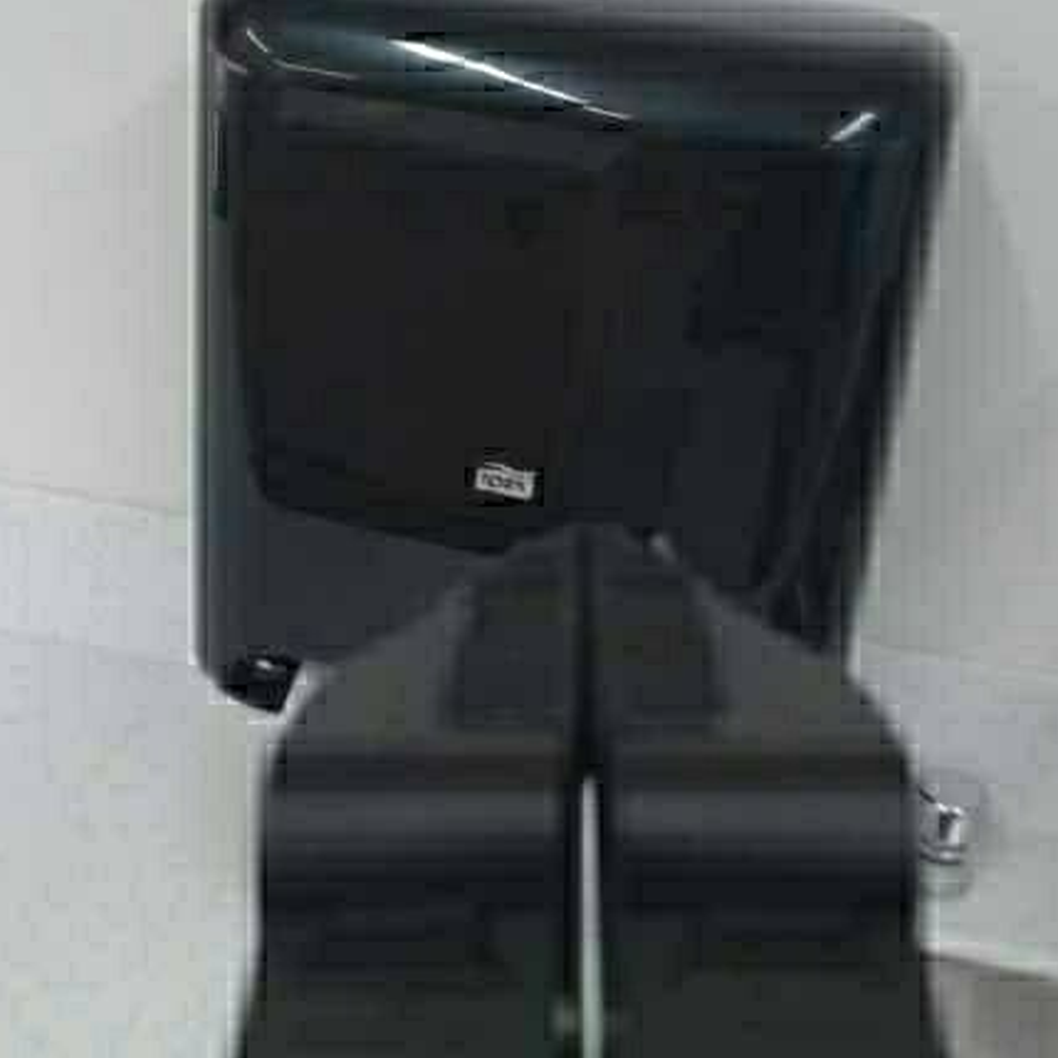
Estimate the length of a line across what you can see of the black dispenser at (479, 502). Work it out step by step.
Physical size ≈ 28.2 cm
Edge pixels: (198, 499), (870, 507)
Size in the image = √((870 − 198)² + (507 − 499)²) = 672 px
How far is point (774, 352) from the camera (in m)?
0.623
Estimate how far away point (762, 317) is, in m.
0.617
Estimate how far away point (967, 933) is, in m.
0.796
